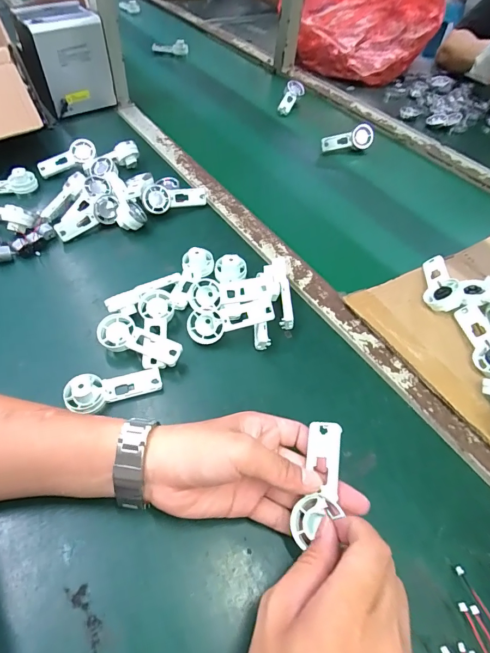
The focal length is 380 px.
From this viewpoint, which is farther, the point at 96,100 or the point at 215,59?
the point at 215,59

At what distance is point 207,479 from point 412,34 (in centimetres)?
113.0

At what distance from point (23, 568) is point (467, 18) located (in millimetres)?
1474

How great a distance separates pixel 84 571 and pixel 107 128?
0.737m

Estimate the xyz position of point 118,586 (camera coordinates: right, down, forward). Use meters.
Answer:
(-0.098, 0.200, 0.283)

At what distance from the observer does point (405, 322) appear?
450mm

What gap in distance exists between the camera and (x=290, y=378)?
40.3 centimetres

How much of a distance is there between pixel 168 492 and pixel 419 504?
21.6cm

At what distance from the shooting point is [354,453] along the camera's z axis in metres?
0.359

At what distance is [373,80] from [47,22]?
70.1 cm

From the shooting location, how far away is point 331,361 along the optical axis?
1.381 feet

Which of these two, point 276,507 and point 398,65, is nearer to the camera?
point 276,507

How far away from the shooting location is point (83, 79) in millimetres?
701

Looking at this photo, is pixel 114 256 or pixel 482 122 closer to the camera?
pixel 114 256

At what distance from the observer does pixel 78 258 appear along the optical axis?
509mm

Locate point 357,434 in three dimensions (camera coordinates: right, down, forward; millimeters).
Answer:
(106, 104, 371)

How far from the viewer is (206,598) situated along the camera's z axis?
0.933ft

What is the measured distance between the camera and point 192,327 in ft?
1.363

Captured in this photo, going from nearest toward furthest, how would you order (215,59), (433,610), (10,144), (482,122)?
(433,610) → (10,144) → (482,122) → (215,59)

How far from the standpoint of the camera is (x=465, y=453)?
366mm

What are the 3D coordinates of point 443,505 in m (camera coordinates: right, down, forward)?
(0.167, 0.152, 0.332)

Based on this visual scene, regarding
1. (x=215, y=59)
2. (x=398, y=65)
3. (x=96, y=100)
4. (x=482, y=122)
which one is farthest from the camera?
(x=215, y=59)

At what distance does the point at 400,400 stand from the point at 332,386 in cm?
6.9
